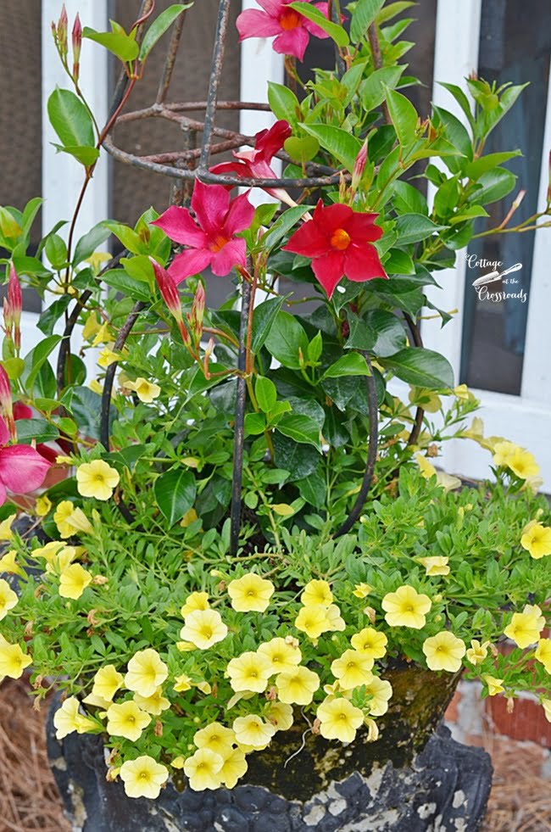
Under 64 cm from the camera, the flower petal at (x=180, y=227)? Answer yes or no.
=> no
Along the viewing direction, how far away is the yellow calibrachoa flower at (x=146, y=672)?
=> 89.2 cm
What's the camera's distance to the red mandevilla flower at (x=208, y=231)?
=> 90.3 cm
